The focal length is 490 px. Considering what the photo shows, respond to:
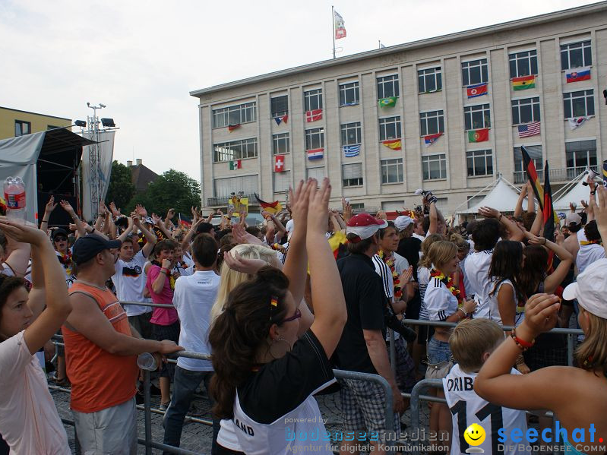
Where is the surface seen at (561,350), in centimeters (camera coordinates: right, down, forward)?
(219, 104, 415)

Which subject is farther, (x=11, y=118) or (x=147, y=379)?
(x=11, y=118)

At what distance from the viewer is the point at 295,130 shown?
45.5m

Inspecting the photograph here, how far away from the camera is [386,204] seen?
42.3 metres

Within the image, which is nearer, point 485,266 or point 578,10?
point 485,266

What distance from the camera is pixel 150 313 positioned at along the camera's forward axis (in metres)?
6.66

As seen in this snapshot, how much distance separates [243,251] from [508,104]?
128ft

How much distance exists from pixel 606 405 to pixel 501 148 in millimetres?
39202

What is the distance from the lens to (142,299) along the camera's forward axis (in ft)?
21.9

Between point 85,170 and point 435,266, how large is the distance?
21592 millimetres

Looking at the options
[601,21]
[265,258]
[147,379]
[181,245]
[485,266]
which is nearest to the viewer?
[265,258]

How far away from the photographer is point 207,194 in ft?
168

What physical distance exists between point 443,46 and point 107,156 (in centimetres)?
2883

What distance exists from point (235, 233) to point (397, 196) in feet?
128

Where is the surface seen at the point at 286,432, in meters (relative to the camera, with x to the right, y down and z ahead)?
(-0.07, 0.82, 1.95)

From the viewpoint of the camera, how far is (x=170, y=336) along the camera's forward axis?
19.8ft

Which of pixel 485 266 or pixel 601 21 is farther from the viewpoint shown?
pixel 601 21

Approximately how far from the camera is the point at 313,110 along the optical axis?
1767 inches

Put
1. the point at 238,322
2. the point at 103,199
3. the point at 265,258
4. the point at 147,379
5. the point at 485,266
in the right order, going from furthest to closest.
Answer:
the point at 103,199, the point at 485,266, the point at 147,379, the point at 265,258, the point at 238,322

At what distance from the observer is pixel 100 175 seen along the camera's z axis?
22499 millimetres

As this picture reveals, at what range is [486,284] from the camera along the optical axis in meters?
4.71

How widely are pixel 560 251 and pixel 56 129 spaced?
1866 cm

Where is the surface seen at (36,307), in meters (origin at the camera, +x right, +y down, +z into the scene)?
(-1.68, 0.50, 3.04)
